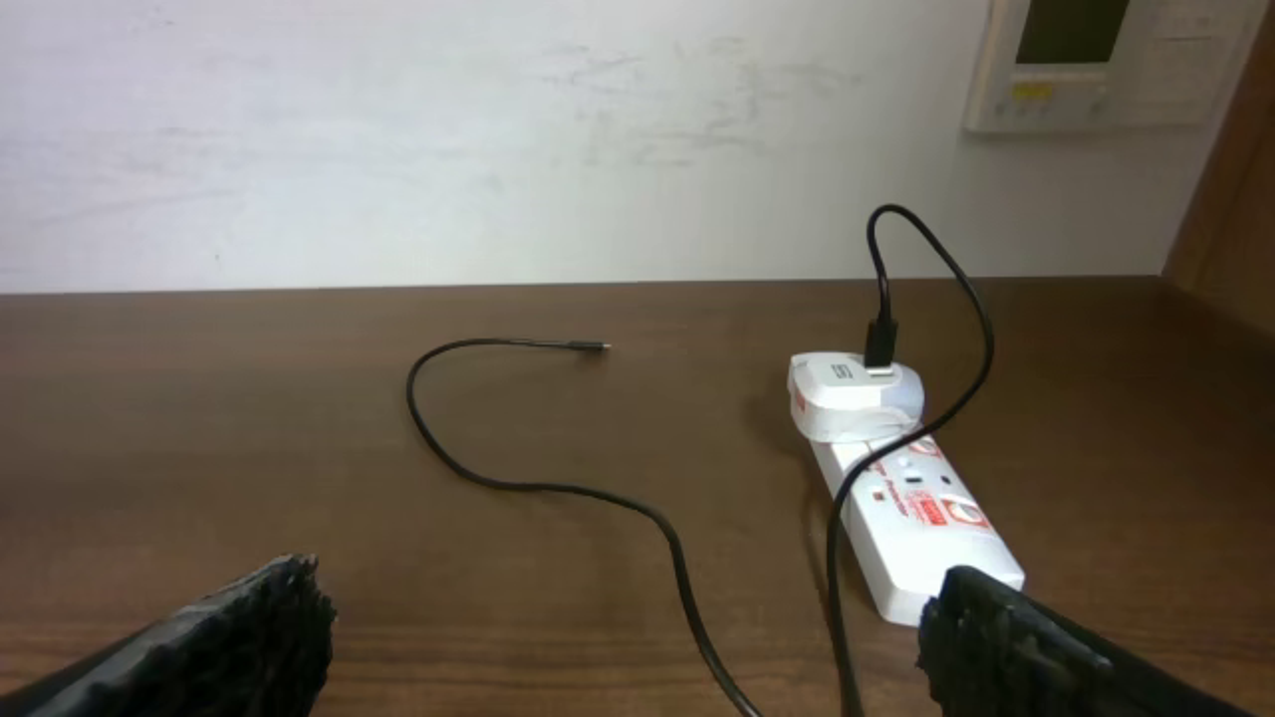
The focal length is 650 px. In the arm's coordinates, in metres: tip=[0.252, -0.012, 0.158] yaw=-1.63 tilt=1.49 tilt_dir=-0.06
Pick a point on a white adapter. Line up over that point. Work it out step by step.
White adapter: pixel (919, 526)
Spot straight below the gripper: below the picture
Error right in the picture ≈ 0.134 m
Error up in the picture ≈ 0.163 m
Picture right, in the arm's axes = (cos(yaw), sin(yaw)) = (cos(-1.63), sin(-1.63)) = (-0.059, -0.998)
Picture up, in the arm's axes = (-sin(yaw), cos(yaw)) = (0.998, -0.059)
Move = error right × picture right + error up × picture up = 0.134 × (-0.059, -0.998) + 0.163 × (0.998, -0.059) = (0.155, -0.143) m
Goal = tip + move = (0.252, -0.012) + (0.155, -0.143) = (0.407, -0.155) m
Length of the move = √(0.155² + (-0.143)²) = 0.211 m
Lined up to begin with (within 0.02 m)? 0.211 ≥ 0.02, so no
